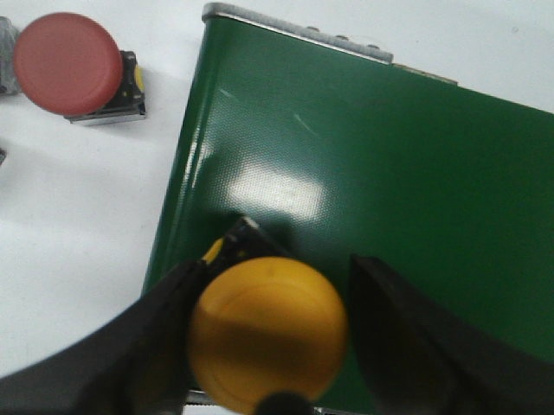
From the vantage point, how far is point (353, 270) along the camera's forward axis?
0.389 feet

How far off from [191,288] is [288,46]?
112 millimetres

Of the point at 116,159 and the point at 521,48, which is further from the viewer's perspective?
the point at 521,48

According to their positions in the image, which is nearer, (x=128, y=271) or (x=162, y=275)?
(x=162, y=275)

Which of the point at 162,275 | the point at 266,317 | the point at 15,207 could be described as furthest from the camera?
the point at 15,207

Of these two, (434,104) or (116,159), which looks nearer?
(434,104)

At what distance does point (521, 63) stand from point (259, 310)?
0.836ft

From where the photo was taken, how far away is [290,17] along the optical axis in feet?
0.81

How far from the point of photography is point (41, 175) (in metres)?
0.23

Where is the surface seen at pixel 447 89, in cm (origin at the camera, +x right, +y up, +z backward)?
(7.4, 4.3, -18.7)

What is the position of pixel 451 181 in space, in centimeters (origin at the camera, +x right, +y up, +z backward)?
(7.7, 0.3, -18.9)

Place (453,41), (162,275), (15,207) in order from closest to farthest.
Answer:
(162,275), (15,207), (453,41)

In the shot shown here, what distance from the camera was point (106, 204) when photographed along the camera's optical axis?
23.5 centimetres

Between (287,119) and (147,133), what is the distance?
97 mm

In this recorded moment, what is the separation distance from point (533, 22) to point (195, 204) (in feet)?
0.80

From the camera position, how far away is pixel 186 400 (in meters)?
0.10

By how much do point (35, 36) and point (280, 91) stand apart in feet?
0.31

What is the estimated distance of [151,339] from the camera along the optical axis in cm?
8.1

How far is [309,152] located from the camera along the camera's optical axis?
0.18 m

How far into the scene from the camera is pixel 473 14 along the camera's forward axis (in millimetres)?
262

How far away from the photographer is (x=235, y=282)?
3.96 inches

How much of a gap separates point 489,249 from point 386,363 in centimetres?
12.1

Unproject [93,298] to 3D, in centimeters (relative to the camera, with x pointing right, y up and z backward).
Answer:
(-10.1, -6.1, -23.6)
